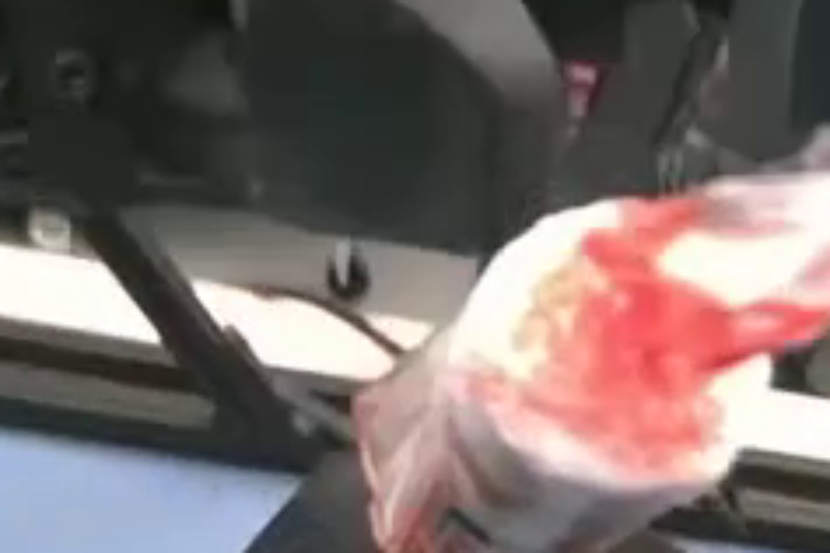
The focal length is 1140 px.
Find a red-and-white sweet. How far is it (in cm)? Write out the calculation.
Location: (618, 383)
Opposite edges: (577, 208), (733, 457)
Span in pixels = √((733 - 577)² + (457 - 208)²) = 294 px
Real span ≈ 1.7 cm
Distance = focal length · real span / span in pixels = 1140 · 1.7 / 294 = 6.6 cm
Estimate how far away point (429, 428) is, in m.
0.074
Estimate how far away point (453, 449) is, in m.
0.070
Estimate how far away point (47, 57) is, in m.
0.119
